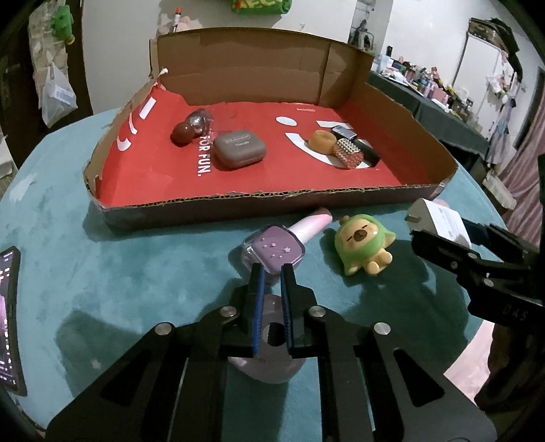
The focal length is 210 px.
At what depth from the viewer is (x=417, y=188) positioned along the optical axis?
0.167 m

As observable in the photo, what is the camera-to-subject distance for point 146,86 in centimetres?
19.8

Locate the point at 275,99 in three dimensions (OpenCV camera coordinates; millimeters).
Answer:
(9, -208, 332)

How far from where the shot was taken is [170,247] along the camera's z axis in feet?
0.472

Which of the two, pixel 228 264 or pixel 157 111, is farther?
pixel 157 111

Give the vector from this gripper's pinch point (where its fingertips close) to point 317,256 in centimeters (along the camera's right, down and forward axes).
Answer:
(3.6, -0.4, 2.5)

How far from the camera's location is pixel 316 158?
235 mm

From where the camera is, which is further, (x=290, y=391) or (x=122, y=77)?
(x=122, y=77)

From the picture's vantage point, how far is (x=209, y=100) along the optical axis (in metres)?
0.306

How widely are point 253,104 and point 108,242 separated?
0.990 feet

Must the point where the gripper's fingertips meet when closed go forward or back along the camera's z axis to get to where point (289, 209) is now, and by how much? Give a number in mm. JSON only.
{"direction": "forward", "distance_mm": 32}

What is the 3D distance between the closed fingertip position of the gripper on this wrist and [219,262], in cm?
3.8

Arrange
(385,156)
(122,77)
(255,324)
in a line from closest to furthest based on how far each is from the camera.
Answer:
(255,324) → (385,156) → (122,77)

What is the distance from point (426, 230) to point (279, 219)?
11.7 centimetres

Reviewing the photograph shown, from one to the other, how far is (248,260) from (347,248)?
7.0 cm

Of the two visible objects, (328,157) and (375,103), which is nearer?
(328,157)

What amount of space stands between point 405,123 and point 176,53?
1.178ft

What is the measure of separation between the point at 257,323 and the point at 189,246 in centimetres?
9.3

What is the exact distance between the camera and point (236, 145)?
0.199m

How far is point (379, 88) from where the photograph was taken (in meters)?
0.950

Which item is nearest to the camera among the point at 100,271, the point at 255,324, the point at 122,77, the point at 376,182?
the point at 255,324

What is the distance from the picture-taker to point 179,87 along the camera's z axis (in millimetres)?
271

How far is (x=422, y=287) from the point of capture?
0.144 meters

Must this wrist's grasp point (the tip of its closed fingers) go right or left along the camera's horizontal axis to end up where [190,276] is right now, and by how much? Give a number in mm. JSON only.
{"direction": "left", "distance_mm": 55}

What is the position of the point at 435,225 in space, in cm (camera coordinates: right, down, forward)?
(11.7, 0.6, 11.5)

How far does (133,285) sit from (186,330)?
8.1 centimetres

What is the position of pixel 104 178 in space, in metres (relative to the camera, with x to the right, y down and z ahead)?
(-0.119, -0.028, 0.114)
